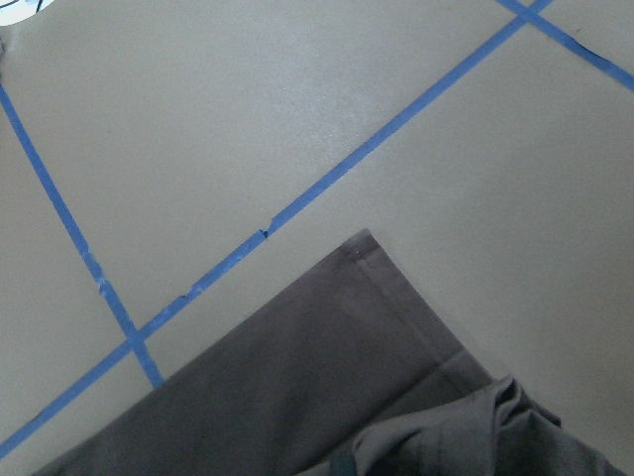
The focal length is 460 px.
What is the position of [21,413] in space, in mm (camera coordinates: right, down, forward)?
(-228, 136, 350)

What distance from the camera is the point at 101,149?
423mm

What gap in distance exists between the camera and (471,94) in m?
0.35

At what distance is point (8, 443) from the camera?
34.4cm

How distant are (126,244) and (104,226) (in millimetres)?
30

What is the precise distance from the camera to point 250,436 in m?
0.30

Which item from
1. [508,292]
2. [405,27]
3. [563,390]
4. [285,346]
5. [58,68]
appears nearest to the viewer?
[563,390]

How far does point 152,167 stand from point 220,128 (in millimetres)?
69

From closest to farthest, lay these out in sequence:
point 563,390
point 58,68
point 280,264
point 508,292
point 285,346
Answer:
point 563,390 < point 508,292 < point 285,346 < point 280,264 < point 58,68

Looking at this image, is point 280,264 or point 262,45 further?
point 262,45

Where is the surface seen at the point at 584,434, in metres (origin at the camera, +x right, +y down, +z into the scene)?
(0.150, 0.112, 0.257)

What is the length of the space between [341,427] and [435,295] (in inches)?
4.12

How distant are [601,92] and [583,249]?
11.9cm

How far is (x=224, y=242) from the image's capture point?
35.7 cm

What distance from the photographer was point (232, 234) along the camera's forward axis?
0.36 m

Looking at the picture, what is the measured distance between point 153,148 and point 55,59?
18.4 centimetres

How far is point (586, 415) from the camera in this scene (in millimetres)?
260

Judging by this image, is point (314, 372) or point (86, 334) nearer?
point (314, 372)

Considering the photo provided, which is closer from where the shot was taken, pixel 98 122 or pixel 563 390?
pixel 563 390

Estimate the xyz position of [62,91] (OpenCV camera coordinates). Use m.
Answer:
(-0.258, -0.146, 0.462)

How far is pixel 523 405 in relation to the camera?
26.7 centimetres

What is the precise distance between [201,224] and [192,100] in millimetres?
125

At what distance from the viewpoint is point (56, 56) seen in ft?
1.58
